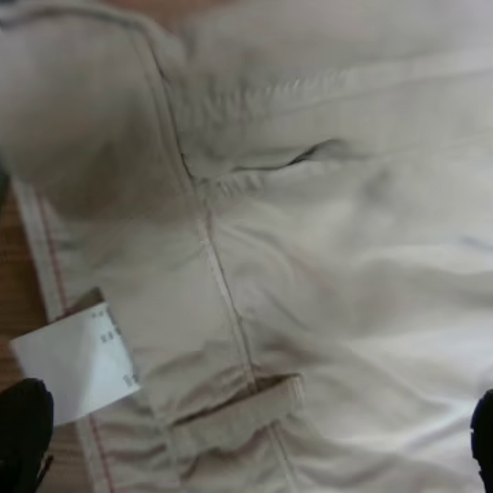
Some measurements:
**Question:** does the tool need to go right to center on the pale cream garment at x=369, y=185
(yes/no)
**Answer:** yes

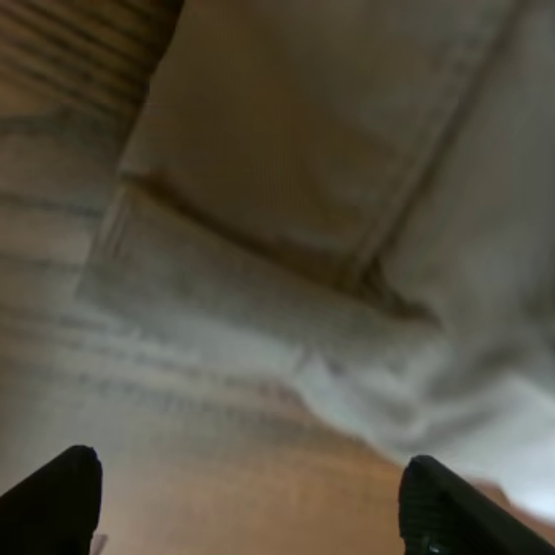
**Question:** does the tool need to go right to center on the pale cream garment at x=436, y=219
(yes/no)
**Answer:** yes

